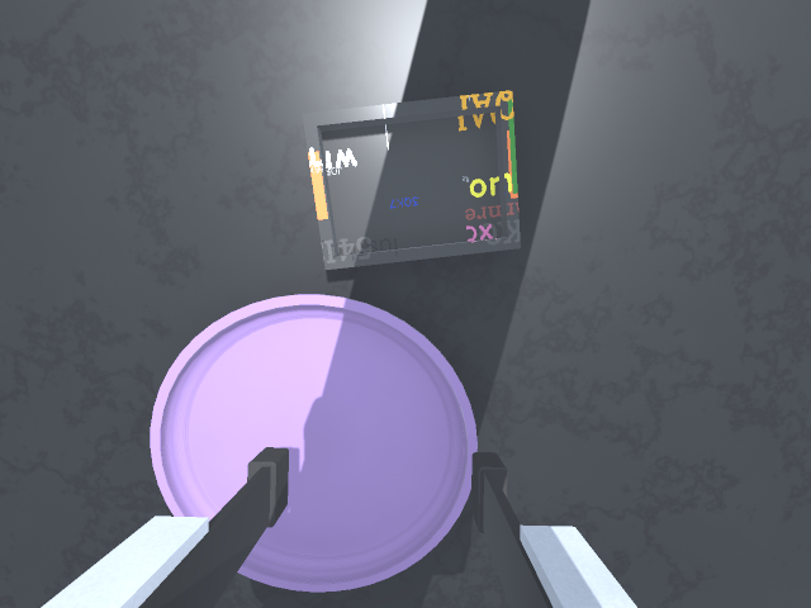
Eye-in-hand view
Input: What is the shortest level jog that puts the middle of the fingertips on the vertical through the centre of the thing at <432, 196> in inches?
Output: Roughly 4.4 inches.
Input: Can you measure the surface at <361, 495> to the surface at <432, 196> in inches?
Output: Roughly 5.6 inches.
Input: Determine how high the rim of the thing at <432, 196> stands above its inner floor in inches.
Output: Roughly 0.3 inches.
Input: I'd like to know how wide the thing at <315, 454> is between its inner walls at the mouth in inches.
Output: Roughly 5.4 inches.
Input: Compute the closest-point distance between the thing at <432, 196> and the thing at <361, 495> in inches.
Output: Roughly 0.4 inches.
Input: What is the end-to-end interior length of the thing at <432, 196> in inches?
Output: Roughly 2.7 inches.
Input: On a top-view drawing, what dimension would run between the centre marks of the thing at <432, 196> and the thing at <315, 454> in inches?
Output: Roughly 4.9 inches.
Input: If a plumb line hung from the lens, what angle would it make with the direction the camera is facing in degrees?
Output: Roughly 10°.
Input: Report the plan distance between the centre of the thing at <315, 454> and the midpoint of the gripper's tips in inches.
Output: Roughly 1.2 inches.
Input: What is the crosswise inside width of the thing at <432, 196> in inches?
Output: Roughly 1.9 inches.
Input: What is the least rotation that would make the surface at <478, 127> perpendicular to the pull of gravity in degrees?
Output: Roughly 0°.
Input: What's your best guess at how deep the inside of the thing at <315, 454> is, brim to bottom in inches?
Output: Roughly 0.4 inches.
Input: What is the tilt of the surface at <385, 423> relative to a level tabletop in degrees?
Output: Roughly 0°.
